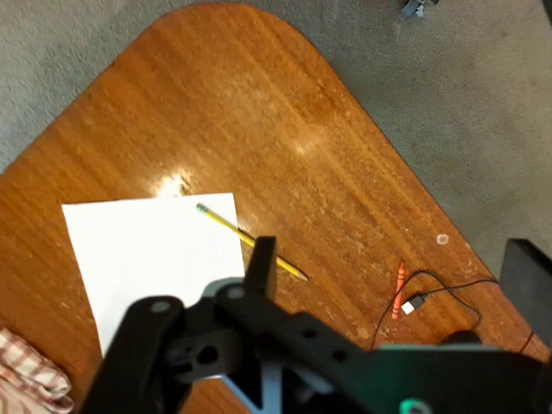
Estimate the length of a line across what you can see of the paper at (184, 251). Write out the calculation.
Real size ~ 22.6 cm
Endpoints: (82, 280), (241, 236)
Size in pixels = sqrt((241 - 82)**2 + (280 - 236)**2) = 165 px
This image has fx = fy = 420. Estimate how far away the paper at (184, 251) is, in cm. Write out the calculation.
Distance = focal length * real size / size in pixels = 420 * 22.6 / 165 = 57.5 cm
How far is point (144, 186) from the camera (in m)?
0.522
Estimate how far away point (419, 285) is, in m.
0.556
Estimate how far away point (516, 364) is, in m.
0.091
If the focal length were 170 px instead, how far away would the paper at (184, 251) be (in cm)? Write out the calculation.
Distance = focal length * real size / size in pixels = 170 * 22.6 / 165 = 23.3 cm
